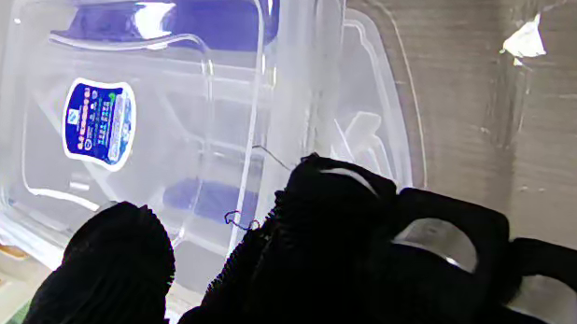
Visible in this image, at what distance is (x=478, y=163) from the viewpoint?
0.784 feet

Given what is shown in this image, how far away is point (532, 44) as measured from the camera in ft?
0.599

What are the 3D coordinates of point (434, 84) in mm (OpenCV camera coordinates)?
(60, -32, 218)

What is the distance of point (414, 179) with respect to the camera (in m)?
0.270

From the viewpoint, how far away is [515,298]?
0.097 m

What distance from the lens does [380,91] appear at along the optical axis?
231mm

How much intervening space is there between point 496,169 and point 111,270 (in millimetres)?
185

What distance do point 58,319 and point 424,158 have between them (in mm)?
198

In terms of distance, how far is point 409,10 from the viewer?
0.197 m

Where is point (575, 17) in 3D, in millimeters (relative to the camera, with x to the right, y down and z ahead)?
(90, -46, 167)

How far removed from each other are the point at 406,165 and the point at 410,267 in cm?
16.7

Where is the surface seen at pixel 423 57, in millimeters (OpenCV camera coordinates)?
(54, -42, 210)

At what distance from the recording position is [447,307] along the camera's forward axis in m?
0.094

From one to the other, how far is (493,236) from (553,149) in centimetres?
12.4

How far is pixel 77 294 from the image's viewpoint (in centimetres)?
9.6

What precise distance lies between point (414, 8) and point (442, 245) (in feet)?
0.397

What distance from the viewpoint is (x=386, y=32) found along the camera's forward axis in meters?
0.211
